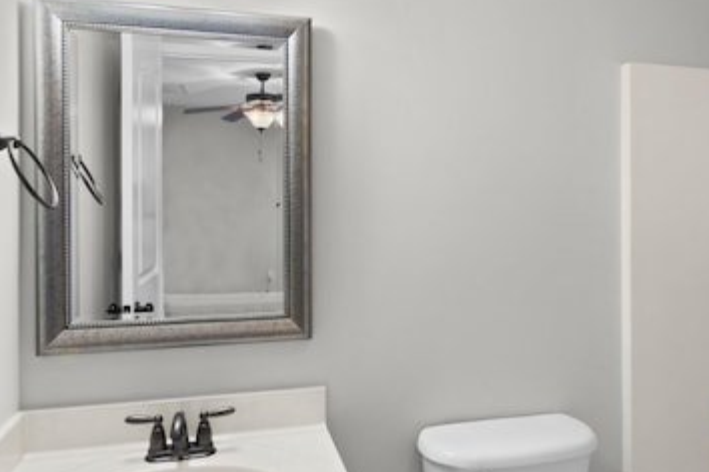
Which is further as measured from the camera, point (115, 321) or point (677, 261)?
point (677, 261)

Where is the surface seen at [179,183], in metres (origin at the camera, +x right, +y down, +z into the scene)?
(-0.43, -0.14, 1.65)

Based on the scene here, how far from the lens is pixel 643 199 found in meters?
1.88

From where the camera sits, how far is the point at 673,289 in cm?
193

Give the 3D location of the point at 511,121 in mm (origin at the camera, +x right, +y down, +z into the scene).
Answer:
(457, -333, 1815)

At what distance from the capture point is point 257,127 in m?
1.66

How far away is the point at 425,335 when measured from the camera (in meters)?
1.79

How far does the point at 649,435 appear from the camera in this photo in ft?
6.30

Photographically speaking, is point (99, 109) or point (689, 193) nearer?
point (99, 109)

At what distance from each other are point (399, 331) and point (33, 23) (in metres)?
1.17

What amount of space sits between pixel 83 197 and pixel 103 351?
371 mm

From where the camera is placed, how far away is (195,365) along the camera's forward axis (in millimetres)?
1669

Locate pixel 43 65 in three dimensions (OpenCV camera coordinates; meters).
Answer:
(-0.71, -0.40, 1.55)

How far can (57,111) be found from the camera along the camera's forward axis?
5.14 feet

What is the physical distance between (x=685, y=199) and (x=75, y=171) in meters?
1.73

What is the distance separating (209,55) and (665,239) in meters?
1.43

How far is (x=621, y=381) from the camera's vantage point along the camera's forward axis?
194cm

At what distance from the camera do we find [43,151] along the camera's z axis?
61.7 inches

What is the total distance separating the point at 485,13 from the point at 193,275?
42.1 inches

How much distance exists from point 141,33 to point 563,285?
133 cm
